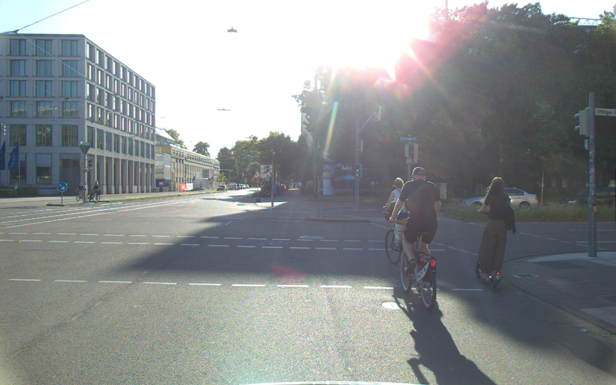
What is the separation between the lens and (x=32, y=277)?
836 centimetres

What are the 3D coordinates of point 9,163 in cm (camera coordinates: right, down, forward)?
(-4549, -376, 7752)

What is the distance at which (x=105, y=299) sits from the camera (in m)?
6.89

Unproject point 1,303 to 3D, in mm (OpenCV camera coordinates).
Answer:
(-3902, 1362, 6481)

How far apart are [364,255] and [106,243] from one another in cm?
639

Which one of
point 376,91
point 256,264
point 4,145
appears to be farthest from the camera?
point 4,145

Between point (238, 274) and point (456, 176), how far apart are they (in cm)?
6443

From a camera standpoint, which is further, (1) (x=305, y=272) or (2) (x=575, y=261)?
(2) (x=575, y=261)

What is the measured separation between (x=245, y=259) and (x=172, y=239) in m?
4.25

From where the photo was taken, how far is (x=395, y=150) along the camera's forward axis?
40286 millimetres

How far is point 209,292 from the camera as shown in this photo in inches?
298

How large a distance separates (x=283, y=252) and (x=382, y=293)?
186 inches

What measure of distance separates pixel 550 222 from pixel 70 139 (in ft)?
243

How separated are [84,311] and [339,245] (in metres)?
8.29

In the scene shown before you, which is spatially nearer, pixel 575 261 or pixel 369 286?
pixel 369 286

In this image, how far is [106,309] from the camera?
20.9 feet

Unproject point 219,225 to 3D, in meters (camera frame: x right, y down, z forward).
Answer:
(-3.33, 1.24, 18.50)

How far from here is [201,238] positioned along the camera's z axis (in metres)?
14.4

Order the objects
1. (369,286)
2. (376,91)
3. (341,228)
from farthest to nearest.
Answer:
(376,91) → (341,228) → (369,286)

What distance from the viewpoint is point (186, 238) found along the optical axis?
14290 millimetres

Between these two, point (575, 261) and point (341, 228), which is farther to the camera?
point (341, 228)

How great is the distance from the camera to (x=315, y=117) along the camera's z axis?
146 ft

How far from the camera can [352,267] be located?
33.0 ft
